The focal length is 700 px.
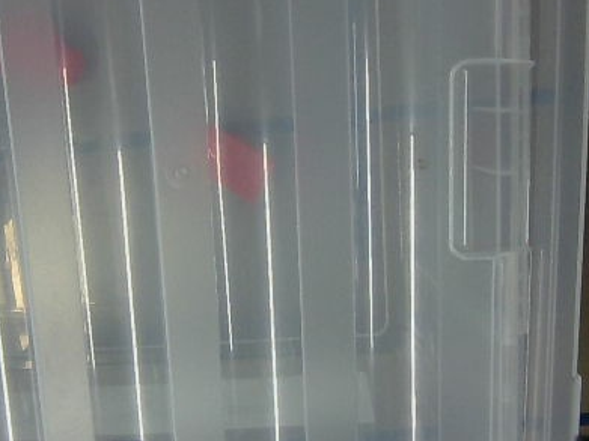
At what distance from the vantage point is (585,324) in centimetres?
50.0

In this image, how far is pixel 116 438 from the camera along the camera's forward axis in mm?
308

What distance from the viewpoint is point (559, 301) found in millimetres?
285

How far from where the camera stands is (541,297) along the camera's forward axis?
29.0cm
